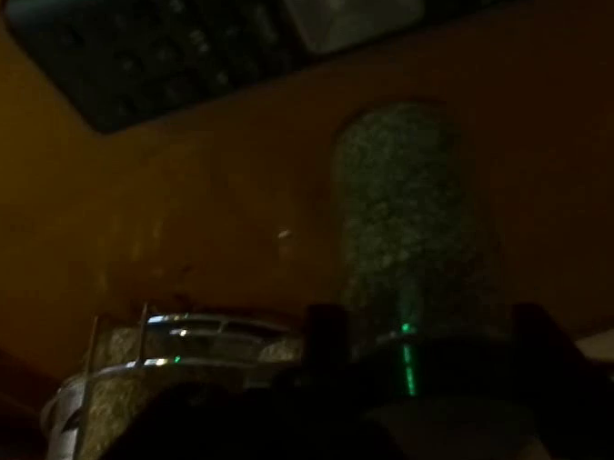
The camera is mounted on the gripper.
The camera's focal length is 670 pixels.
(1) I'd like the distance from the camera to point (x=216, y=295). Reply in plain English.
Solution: The camera is separated from point (x=216, y=295) by 337 mm.
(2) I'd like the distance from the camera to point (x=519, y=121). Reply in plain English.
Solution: The camera is separated from point (x=519, y=121) by 251 mm.
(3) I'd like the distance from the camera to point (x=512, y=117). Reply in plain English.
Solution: The camera is separated from point (x=512, y=117) by 250 mm.
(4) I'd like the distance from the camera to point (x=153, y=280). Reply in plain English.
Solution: The camera is separated from point (x=153, y=280) by 328 mm.
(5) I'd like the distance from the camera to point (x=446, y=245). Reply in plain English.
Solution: The camera is separated from point (x=446, y=245) by 163 mm.
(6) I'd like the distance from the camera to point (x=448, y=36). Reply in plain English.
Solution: The camera is separated from point (x=448, y=36) by 223 mm.
